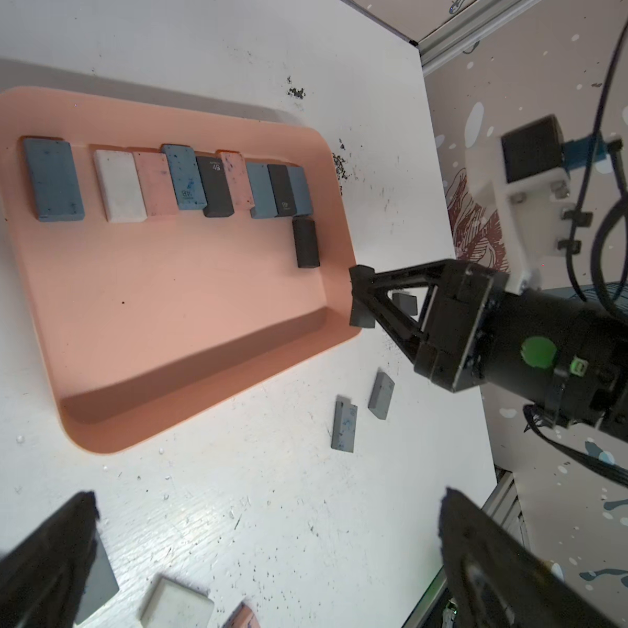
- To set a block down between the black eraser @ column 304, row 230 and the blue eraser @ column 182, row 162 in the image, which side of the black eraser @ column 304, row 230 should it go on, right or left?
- left
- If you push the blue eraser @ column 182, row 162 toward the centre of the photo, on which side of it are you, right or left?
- left
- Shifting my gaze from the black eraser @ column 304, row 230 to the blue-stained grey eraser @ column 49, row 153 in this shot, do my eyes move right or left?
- left
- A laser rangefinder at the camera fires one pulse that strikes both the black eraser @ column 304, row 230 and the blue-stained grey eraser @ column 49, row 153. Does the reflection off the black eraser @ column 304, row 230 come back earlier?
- no
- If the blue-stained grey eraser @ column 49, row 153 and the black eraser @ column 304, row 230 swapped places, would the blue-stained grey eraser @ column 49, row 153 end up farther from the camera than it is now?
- yes
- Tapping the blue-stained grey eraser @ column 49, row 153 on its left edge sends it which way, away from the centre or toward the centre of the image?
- toward the centre
